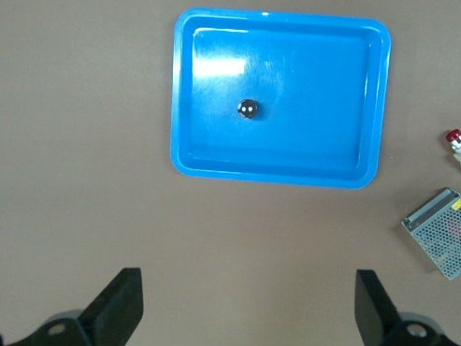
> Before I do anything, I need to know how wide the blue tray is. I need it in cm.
I'd say 33.4 cm.
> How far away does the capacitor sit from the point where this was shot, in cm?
That's 55.0 cm.
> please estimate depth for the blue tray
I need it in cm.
Roughly 58.7 cm from the viewpoint.
